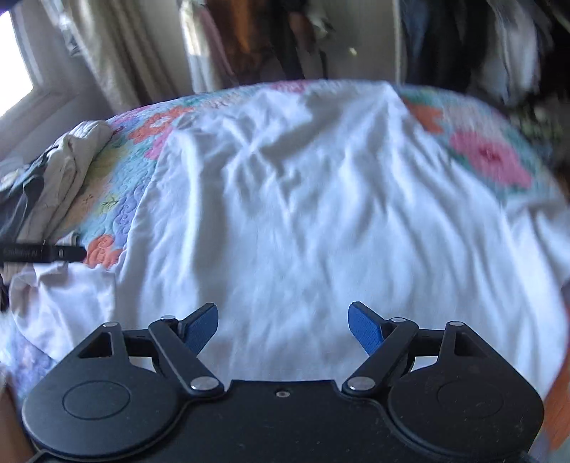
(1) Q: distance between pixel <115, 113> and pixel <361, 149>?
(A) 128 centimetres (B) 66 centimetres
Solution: A
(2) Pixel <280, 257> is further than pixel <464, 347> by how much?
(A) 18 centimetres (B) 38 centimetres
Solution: A
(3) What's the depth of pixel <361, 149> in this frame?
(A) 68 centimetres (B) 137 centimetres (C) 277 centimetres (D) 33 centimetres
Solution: D
